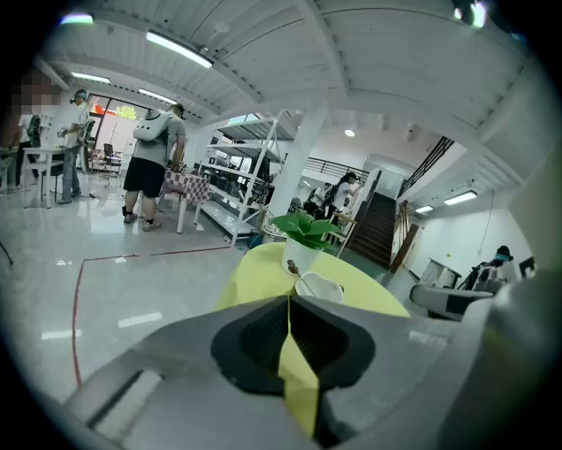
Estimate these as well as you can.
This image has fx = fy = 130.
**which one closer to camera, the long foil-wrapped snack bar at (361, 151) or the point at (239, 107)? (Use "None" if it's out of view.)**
None

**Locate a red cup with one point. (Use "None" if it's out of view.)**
None

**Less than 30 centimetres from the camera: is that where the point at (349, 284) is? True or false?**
False

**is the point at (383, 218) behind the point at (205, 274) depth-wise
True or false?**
True

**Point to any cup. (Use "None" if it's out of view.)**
(320, 286)

